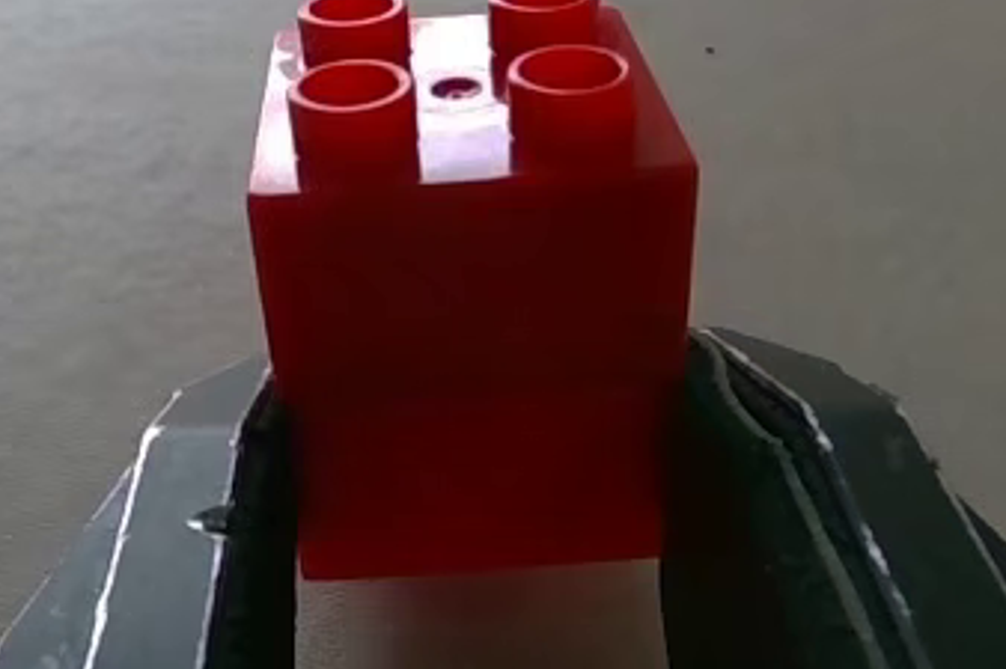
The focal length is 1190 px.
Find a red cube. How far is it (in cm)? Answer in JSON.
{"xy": [474, 182], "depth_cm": 7.9}
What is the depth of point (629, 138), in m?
0.081
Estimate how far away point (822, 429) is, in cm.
7.2
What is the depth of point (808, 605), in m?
0.062
